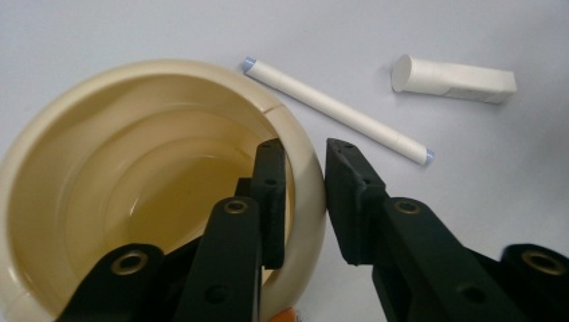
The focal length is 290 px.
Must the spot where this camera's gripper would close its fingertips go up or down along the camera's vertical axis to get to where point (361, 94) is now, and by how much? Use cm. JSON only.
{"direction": "up", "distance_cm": 5.6}

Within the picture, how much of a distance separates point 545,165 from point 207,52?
269mm

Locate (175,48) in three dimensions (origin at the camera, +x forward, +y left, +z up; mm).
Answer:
(204, 76, 79)

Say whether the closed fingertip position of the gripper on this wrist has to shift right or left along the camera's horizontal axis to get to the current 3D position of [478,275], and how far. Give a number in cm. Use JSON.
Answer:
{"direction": "right", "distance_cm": 2.4}

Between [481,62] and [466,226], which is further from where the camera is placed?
[481,62]

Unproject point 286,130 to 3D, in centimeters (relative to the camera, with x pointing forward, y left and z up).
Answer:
(9.1, -0.1, 0.9)

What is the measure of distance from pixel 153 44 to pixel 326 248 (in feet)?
0.59

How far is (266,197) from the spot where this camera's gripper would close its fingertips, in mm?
41

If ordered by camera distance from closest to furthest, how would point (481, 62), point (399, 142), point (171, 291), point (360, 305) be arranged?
point (171, 291) → point (360, 305) → point (399, 142) → point (481, 62)

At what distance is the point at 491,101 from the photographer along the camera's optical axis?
22.1 centimetres

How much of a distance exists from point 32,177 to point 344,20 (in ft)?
0.75

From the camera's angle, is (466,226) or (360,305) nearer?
(360,305)

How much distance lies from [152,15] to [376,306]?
24.8 cm

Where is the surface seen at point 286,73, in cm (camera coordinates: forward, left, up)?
(21.2, -0.3, 6.4)

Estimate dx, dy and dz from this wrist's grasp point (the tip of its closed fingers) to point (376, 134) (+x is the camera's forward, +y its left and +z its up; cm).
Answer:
(8.6, -5.3, 2.4)

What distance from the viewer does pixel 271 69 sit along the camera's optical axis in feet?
0.65

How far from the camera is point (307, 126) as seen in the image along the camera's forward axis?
7.96 inches

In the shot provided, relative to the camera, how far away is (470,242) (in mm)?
195

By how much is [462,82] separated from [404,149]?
0.07 metres

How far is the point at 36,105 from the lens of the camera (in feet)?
0.59

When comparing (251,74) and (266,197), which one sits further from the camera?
(251,74)

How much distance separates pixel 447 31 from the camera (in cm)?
24.6

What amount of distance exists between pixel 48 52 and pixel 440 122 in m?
0.28

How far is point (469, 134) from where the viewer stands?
22.0 cm

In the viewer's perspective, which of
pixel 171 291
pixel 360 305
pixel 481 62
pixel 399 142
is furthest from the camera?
pixel 481 62

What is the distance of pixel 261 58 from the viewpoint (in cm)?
21.2

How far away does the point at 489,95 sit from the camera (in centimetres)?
21.4
